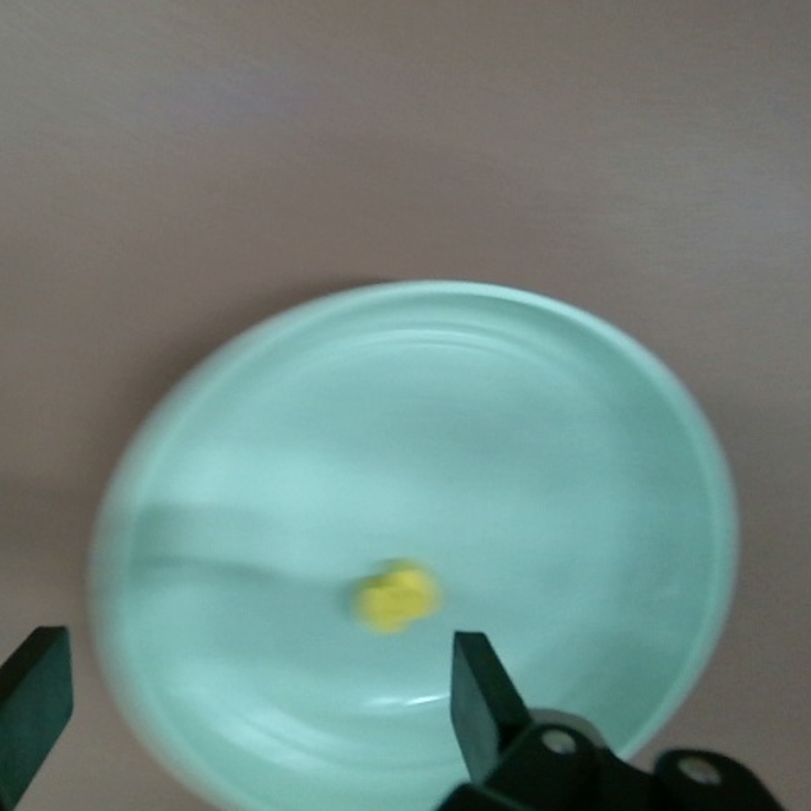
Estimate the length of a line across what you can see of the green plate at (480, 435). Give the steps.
True size ≈ 21.0 cm
Edges: (95, 546), (734, 546)
Apparent size = 734 - 95 = 639 px
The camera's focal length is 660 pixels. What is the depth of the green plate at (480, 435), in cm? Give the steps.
Depth = focal length * true size / apparent size = 660 * 21.0 / 639 = 21.7 cm
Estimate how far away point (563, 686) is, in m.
0.24
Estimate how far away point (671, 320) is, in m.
0.21
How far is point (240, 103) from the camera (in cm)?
18.9
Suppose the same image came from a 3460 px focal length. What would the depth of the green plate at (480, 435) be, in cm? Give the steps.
Depth = focal length * true size / apparent size = 3460 * 21.0 / 639 = 113.7 cm
